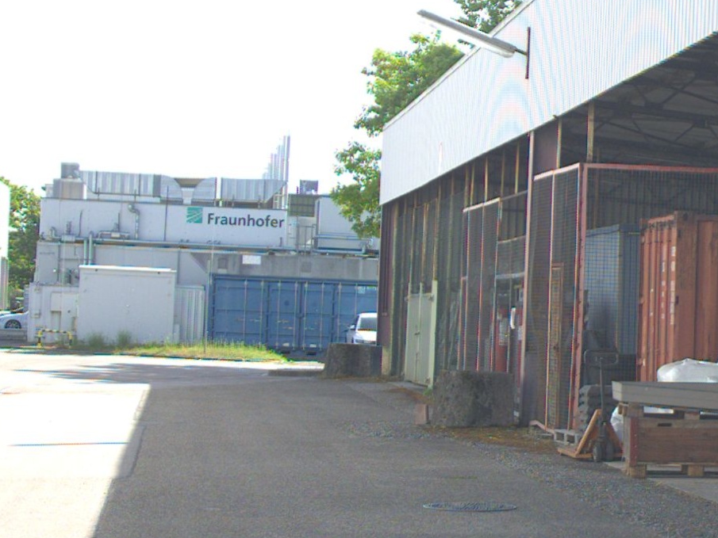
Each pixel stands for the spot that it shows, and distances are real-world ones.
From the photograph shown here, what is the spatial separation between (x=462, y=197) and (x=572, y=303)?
1635 cm

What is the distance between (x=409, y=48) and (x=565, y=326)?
37.5 m

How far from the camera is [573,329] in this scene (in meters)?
33.3

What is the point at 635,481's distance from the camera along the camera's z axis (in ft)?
79.7

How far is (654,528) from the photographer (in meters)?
19.2

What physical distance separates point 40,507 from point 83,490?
2.11 metres

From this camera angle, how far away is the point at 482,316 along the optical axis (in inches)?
1839

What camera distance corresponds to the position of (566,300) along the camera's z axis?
116 ft

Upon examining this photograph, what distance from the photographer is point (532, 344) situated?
39516 millimetres

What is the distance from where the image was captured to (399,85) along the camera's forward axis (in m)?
72.8

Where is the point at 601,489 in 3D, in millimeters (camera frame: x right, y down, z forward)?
(2084, 1881, 23267)

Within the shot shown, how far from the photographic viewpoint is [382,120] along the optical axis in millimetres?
72536

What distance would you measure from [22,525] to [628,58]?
1232 cm

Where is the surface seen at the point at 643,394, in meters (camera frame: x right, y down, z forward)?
(3.13, 1.37, 29.82)

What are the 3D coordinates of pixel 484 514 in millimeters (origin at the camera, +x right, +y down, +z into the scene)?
(930, 1814, 20154)

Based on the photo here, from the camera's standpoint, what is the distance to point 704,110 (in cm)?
4674
